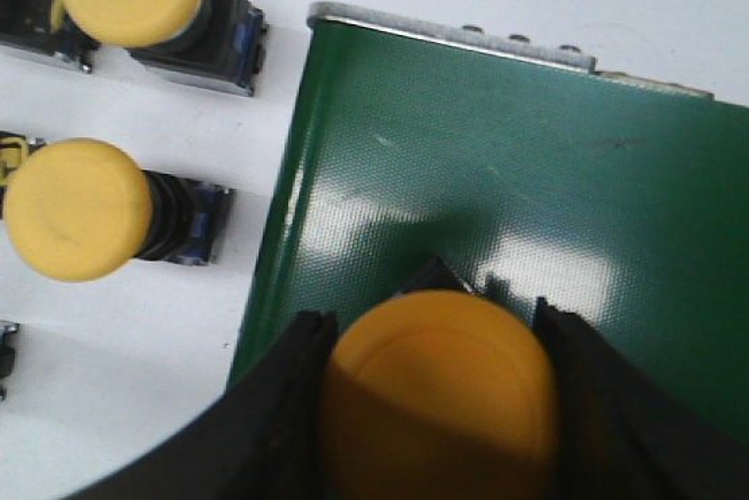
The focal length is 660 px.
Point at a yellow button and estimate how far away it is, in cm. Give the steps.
Location: (78, 206)
Edge pixels: (26, 261), (129, 158)
Apparent size = sqrt((129 - 26)^2 + (261 - 158)^2) = 146 px
Physical size: about 3.7 cm
Distance from the camera = focal length * physical size / apparent size = 660 * 3.7 / 146 = 16.7 cm
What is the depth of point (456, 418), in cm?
10.1
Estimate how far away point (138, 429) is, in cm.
24.2
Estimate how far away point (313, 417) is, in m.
0.103
